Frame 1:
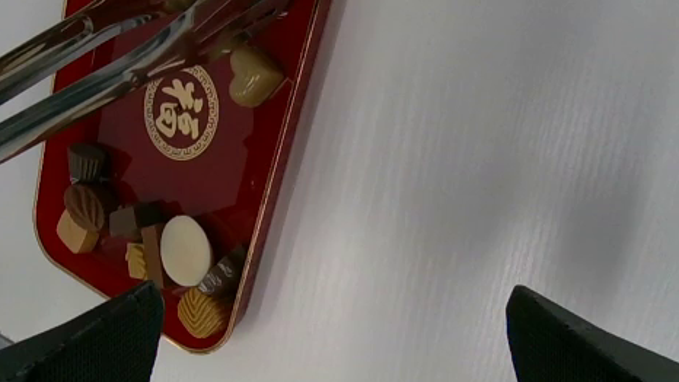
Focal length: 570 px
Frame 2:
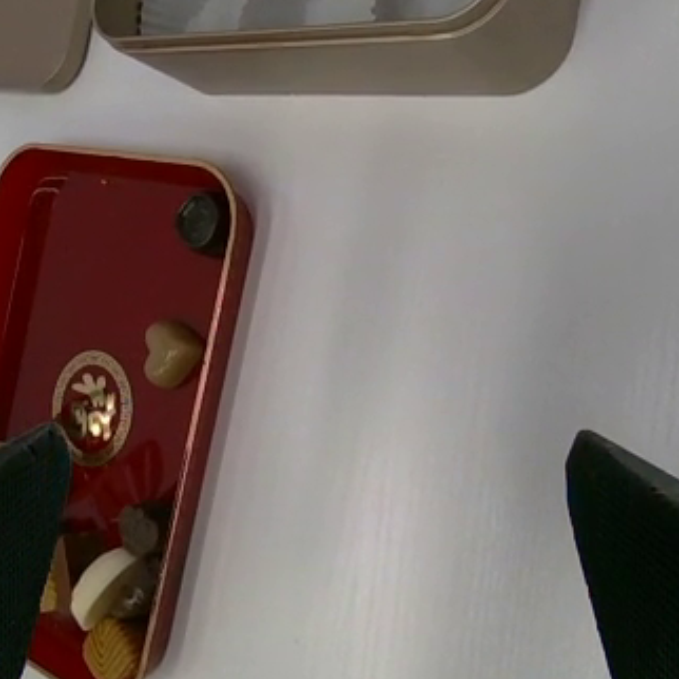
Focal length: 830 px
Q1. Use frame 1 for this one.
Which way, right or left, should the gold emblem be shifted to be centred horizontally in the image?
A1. Right

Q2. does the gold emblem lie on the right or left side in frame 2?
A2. Left

